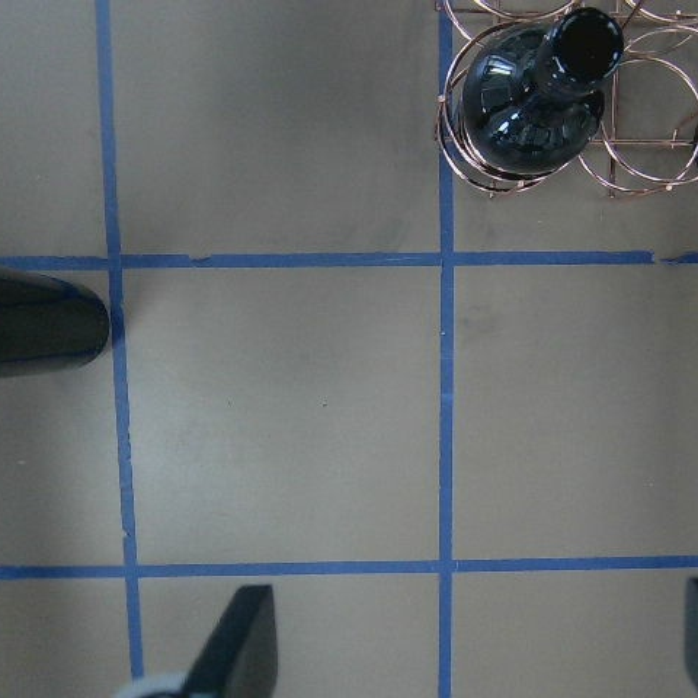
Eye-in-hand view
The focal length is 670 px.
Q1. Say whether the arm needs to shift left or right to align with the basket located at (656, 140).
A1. right

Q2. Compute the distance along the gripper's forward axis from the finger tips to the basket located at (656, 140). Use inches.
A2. 13.6

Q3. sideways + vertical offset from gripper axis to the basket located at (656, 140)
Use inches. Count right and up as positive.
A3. [6.1, 7.0]

